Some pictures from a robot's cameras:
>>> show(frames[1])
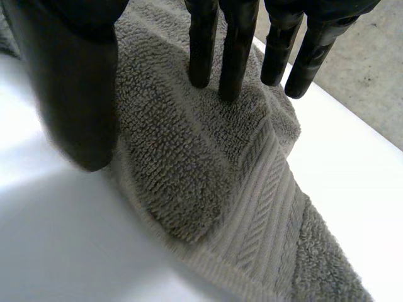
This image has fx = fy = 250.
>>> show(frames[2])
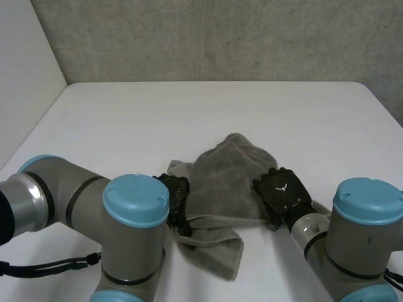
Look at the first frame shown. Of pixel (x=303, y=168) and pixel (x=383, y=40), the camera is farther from pixel (x=383, y=40).
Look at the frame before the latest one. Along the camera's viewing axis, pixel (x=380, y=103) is 577mm out.
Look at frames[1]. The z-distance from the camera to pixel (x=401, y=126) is 564mm.
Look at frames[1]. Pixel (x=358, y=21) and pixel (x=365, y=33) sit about 34mm from each other.
